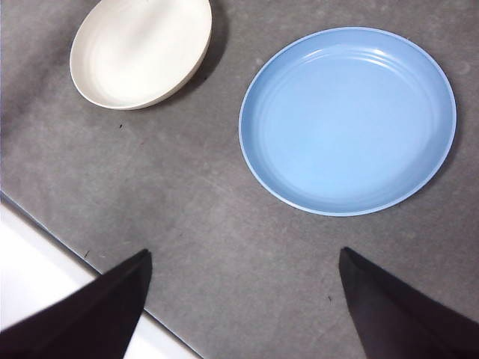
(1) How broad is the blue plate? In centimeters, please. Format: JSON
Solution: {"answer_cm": 20.1}
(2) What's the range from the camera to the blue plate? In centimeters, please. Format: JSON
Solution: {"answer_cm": 34.4}
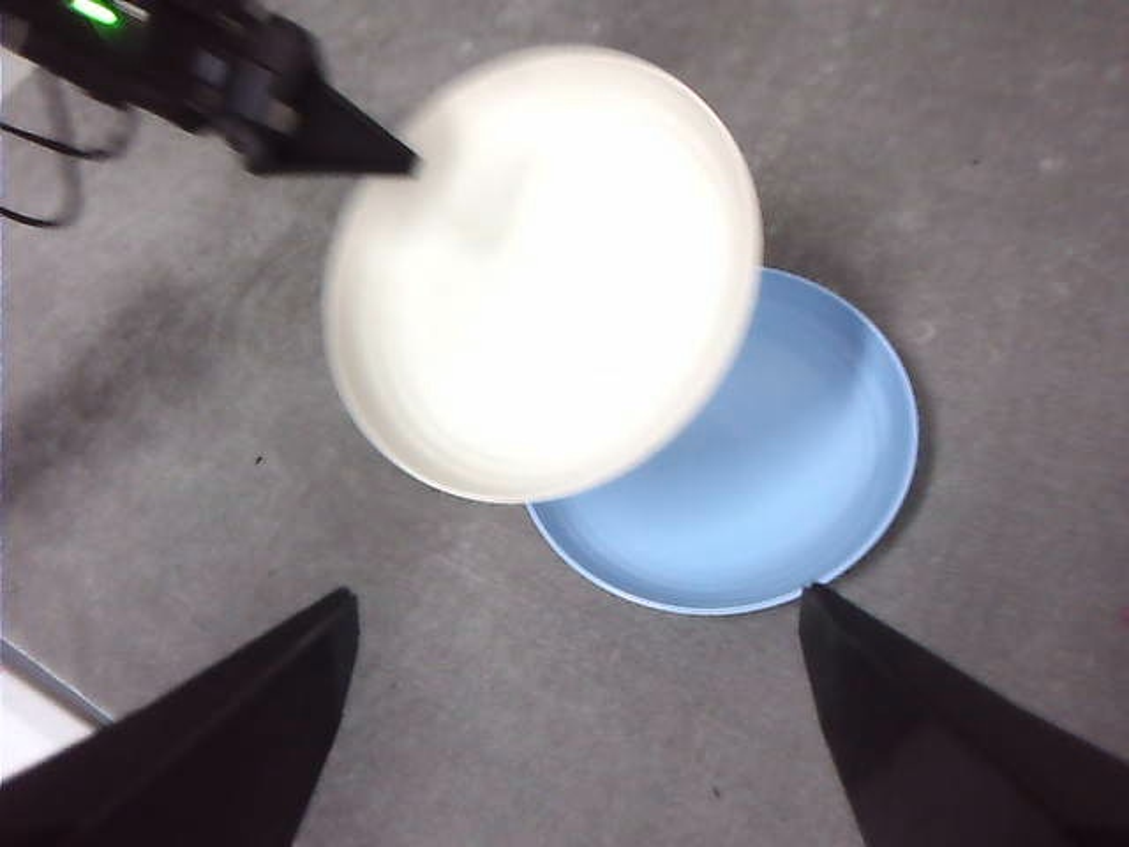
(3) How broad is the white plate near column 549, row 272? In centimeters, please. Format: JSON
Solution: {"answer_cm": 20.0}
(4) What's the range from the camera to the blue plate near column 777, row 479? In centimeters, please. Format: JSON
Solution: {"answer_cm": 40.2}
